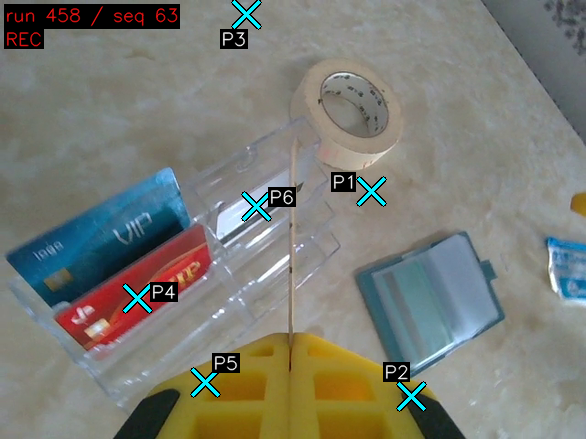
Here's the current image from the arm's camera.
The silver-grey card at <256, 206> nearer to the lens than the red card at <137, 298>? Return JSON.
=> {"estimate": false}
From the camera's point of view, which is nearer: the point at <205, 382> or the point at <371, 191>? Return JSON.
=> {"estimate": "point at <205, 382>"}
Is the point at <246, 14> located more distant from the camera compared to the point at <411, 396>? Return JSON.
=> {"estimate": true}
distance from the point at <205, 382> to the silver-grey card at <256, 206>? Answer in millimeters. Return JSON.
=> {"estimate_mm": 185}
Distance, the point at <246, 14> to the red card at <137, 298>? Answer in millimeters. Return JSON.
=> {"estimate_mm": 347}
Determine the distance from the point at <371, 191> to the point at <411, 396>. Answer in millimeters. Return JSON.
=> {"estimate_mm": 336}
